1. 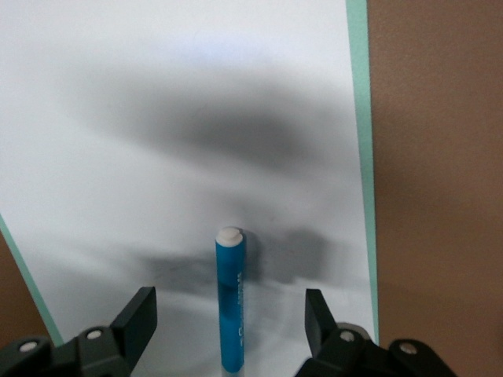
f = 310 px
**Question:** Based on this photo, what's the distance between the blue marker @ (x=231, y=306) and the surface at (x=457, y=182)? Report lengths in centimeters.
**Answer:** 14.6 cm

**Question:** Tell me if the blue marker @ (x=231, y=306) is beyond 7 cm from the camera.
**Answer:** Yes

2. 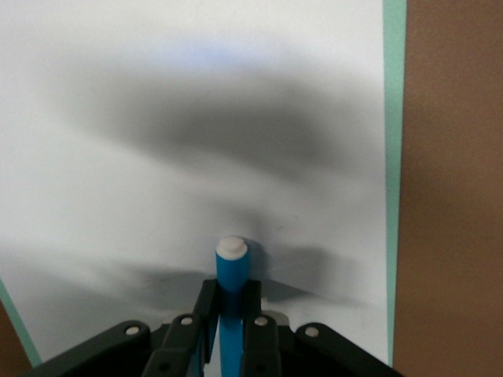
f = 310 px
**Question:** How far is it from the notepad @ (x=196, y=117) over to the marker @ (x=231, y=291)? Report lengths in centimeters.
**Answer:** 8.4 cm

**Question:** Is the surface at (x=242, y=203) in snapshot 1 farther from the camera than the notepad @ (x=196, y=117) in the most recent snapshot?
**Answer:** Yes

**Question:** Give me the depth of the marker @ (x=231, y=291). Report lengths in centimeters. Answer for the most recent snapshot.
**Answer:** 14.8 cm

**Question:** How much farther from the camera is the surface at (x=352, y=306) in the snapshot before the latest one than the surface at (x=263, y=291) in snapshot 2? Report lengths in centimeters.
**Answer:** 2.9 cm

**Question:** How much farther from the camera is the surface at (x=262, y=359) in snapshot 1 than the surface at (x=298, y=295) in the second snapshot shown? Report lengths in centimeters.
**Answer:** 4.4 cm

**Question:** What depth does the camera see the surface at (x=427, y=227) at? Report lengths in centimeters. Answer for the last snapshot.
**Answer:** 15.1 cm

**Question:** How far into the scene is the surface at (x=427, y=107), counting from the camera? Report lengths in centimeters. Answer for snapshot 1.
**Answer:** 15.6 cm

